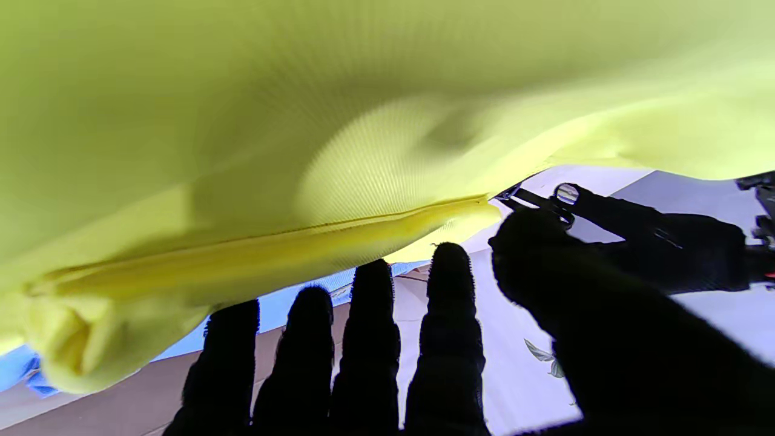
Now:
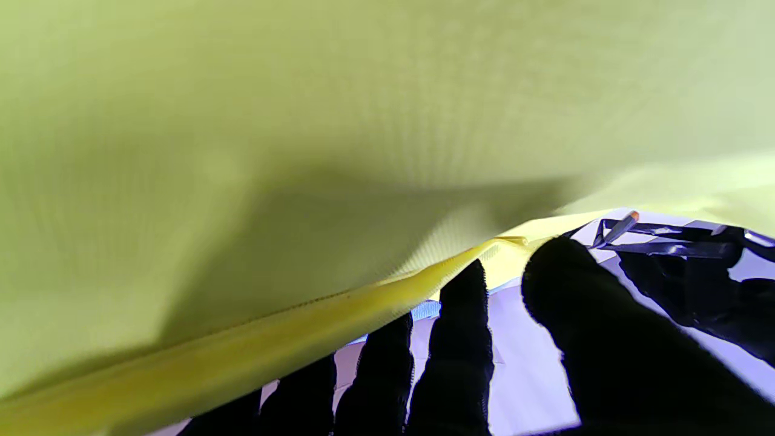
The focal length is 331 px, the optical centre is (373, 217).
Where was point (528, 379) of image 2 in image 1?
[491, 334]
